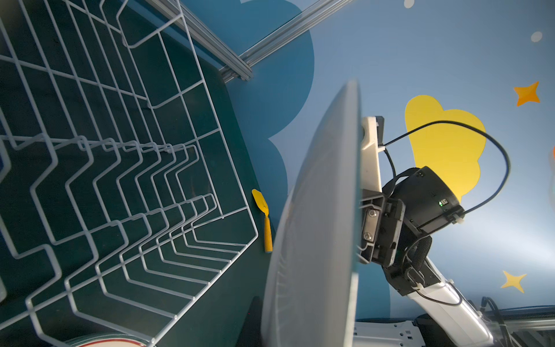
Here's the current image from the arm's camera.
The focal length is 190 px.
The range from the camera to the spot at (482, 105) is 53.0 cm.
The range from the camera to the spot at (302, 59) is 65.1 cm.
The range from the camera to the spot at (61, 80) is 23.6 cm.
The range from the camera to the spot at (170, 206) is 32.9 cm.
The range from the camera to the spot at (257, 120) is 73.4 cm.
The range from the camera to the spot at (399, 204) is 21.8 cm.
